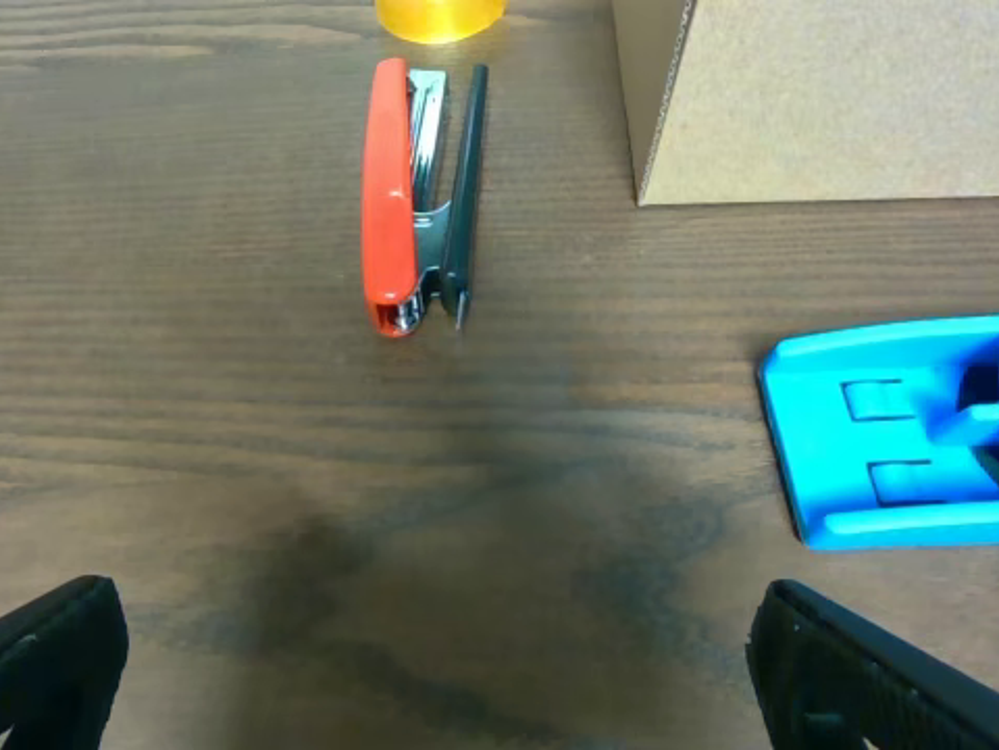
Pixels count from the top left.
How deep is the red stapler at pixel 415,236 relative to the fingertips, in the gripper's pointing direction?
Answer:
12.5 centimeters
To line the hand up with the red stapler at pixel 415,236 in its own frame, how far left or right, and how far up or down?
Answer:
left: 0.4 centimeters and up: 2.2 centimeters
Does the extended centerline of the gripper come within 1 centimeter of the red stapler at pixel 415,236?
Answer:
no
